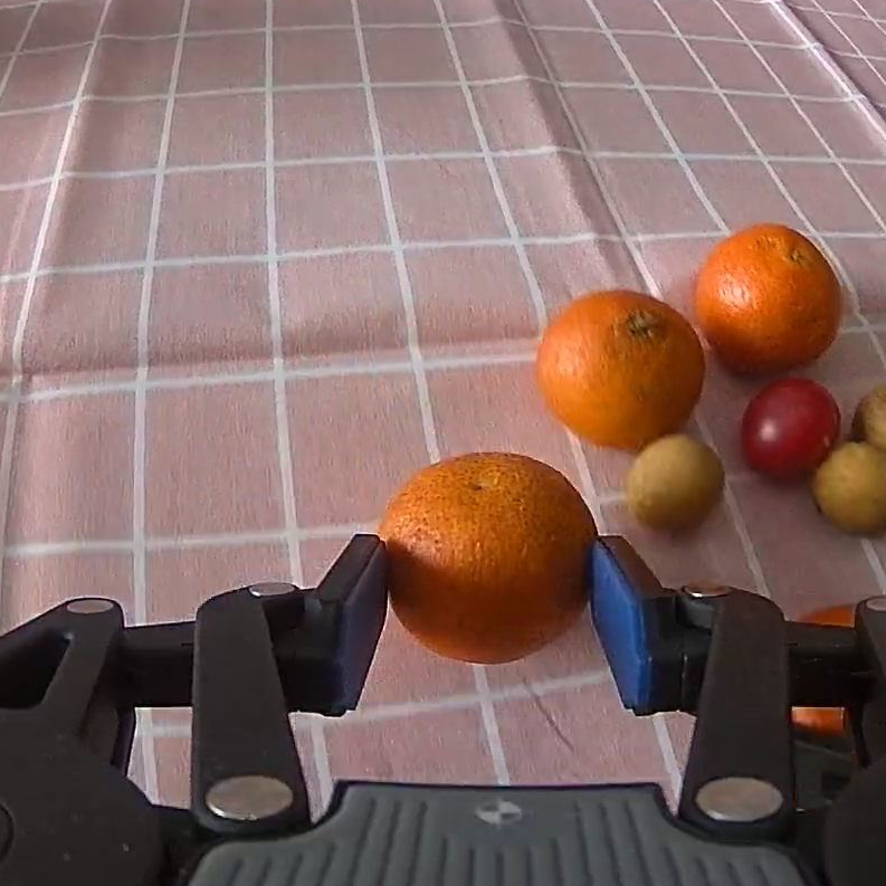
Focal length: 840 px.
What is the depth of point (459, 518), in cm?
13.8
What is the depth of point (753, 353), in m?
0.229
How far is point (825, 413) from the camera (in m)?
0.214
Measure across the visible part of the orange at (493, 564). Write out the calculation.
True size ≈ 3.8 cm
Endpoints: (472, 453), (513, 662)
Size in the image = √((513 − 472)² + (662 − 453)²) = 213 px
